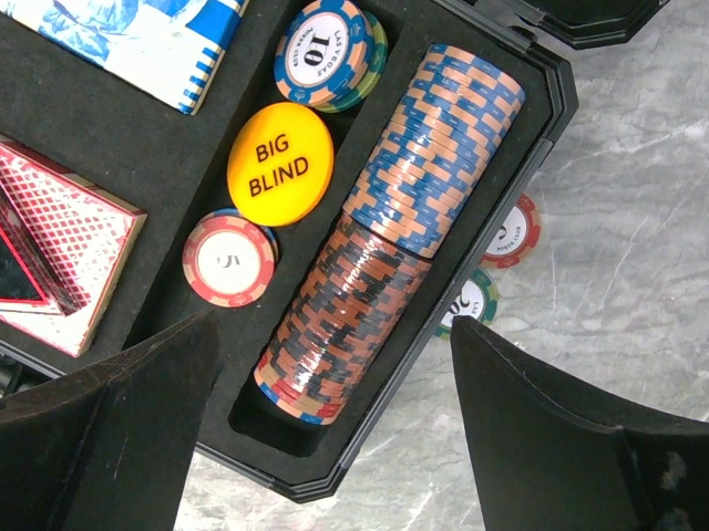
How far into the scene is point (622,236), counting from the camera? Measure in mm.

234mm

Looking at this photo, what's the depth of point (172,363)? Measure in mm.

113mm

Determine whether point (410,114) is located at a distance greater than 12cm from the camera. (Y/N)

Y

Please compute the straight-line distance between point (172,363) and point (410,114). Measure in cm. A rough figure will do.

11cm

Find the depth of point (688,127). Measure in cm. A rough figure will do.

22cm

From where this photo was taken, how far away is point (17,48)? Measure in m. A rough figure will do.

0.17m

